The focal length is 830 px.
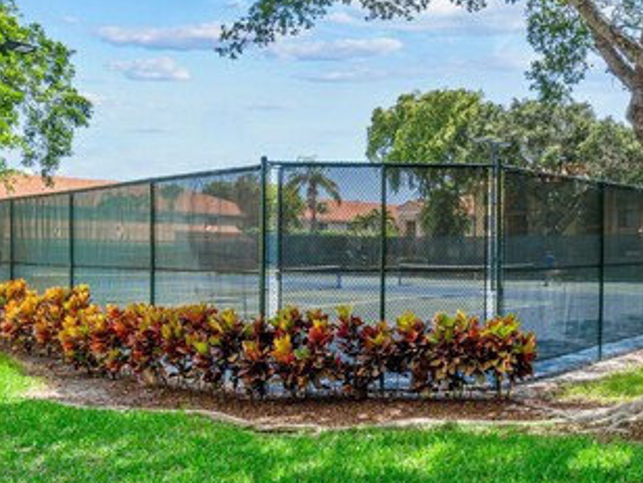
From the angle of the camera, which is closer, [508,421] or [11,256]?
[508,421]

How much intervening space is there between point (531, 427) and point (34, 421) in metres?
4.03

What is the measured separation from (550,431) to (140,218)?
6885mm

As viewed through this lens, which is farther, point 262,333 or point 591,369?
point 591,369

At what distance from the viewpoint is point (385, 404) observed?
791 centimetres

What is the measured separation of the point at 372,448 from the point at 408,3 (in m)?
5.43

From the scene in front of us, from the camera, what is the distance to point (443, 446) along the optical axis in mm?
5813

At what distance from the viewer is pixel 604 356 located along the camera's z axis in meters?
10.8

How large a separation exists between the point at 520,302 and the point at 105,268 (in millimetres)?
6443

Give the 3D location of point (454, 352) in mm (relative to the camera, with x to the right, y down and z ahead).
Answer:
(1274, 1064, 7855)

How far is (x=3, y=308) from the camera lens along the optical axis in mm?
13362

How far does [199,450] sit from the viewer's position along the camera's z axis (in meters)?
5.92

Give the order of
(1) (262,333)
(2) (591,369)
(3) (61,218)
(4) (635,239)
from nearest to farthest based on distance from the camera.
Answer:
(1) (262,333) < (2) (591,369) < (4) (635,239) < (3) (61,218)

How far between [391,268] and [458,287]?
29.4 inches

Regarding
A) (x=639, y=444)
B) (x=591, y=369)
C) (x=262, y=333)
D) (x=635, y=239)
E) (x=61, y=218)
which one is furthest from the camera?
(x=61, y=218)

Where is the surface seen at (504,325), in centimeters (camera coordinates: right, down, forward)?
(178, 82, 792)

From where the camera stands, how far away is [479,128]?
40765mm

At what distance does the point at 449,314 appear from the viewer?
8.61 m

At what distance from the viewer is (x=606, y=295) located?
10857mm

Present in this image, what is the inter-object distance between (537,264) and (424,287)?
1.45m

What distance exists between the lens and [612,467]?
16.5 feet

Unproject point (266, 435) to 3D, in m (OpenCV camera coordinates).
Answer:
(-0.41, 1.52, 6.60)

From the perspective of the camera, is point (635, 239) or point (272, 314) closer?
point (272, 314)
